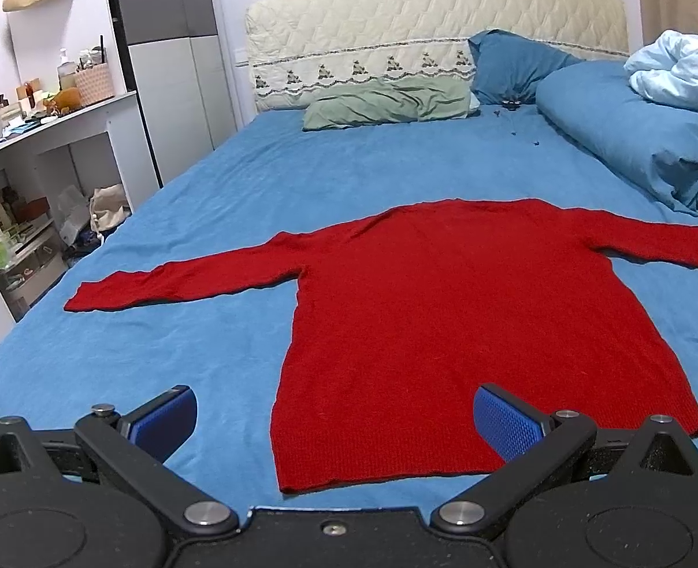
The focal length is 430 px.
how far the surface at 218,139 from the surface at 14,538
82.6 inches.

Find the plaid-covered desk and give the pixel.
I don't see the plaid-covered desk anywhere in the frame.

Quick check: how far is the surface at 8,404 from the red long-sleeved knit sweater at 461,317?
22.2 inches.

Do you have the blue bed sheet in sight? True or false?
True.

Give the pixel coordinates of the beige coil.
I can't answer that: there isn't a beige coil in the photo.

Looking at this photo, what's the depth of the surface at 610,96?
34.1 inches.

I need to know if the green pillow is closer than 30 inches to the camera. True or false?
False.

